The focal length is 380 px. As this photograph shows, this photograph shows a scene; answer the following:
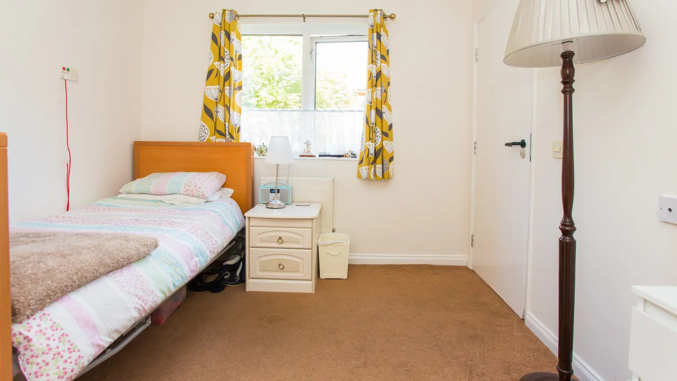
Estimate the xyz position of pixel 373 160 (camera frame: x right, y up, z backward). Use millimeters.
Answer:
(282, 240, -3102)

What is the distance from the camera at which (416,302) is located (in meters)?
2.44

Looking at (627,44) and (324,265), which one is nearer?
(627,44)

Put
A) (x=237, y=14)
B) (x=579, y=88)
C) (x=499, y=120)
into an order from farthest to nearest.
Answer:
(x=237, y=14)
(x=499, y=120)
(x=579, y=88)

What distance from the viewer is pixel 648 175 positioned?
130cm

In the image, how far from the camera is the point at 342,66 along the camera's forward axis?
3281mm

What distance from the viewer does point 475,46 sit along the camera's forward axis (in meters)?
3.03

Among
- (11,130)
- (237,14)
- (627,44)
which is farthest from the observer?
(237,14)

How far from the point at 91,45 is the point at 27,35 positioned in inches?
20.8

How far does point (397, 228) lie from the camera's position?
10.7 ft

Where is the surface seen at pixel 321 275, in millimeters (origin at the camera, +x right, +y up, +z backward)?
(-126, -629, -2854)

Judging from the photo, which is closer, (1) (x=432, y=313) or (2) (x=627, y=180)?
(2) (x=627, y=180)

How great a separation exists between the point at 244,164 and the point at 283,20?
125 cm

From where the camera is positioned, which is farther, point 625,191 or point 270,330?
point 270,330

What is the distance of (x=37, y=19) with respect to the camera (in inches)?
83.5

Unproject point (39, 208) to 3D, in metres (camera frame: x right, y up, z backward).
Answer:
(-1.70, -0.10, -2.19)

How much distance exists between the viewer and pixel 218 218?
235 cm

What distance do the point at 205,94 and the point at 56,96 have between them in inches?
41.8

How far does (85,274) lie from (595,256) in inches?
72.6

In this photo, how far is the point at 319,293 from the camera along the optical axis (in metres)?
2.57

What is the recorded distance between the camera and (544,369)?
1687 mm

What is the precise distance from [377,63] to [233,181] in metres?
1.48

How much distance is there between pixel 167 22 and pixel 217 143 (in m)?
1.14
